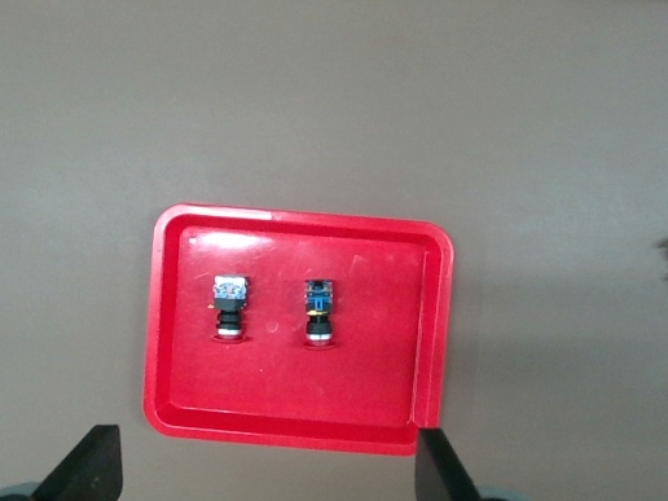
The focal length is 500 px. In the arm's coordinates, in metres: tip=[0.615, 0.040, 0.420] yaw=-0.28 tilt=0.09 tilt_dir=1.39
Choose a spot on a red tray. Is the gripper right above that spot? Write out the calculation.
Red tray: pixel (297, 219)
Where the gripper would land: (296, 320)
Gap right in the picture ≈ 0.004 m
Gap up in the picture ≈ 0.116 m
Picture right, in the arm's axes = (cos(yaw), sin(yaw)) = (cos(-0.28), sin(-0.28)) = (0.961, -0.276)
Picture up, in the arm's axes = (-sin(yaw), cos(yaw)) = (0.276, 0.961)
Move = gap right · picture right + gap up · picture up = 0.004 · (0.961, -0.276) + 0.116 · (0.276, 0.961) = (0.036, 0.110) m
Goal = tip + move = (0.615, 0.040) + (0.036, 0.110) = (0.651, 0.150) m
Length of the move = √(0.036² + 0.110²) = 0.116 m
Lined up (within 0.02 m)? 0.116 ≥ 0.02, so no
